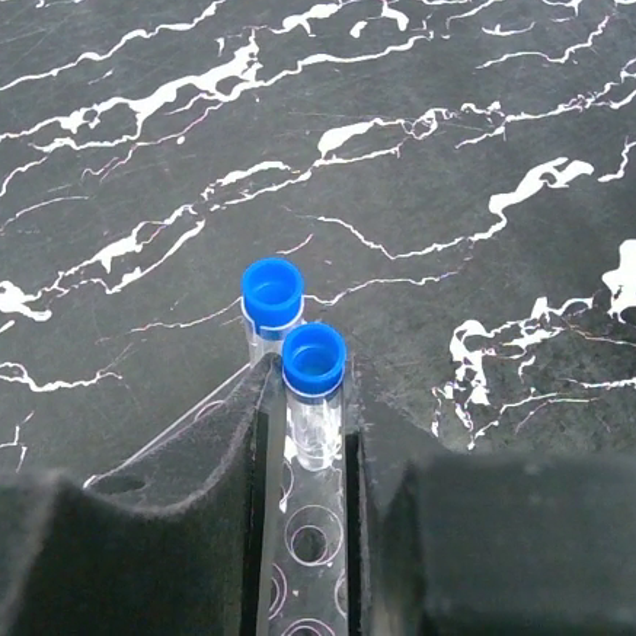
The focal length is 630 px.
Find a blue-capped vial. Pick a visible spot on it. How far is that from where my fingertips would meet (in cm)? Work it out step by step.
Where the fingertips would meet: pixel (312, 368), depth: about 14.9 cm
Blue-capped vial: pixel (274, 287), depth: about 13.0 cm
Ahead = object depth - fingertip depth = 13.0 - 14.9 = -1.9 cm
Right of the fingertips: about -0.7 cm
Down from the fingertips: about -1.9 cm
Total distance = sqrt(ahead^2 + right^2 + down^2) = sqrt((-1.9)^2 + (-0.7)^2 + (-1.9)^2) = 2.8 cm
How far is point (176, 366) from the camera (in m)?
0.212
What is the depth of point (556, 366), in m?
0.223
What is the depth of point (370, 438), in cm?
9.0
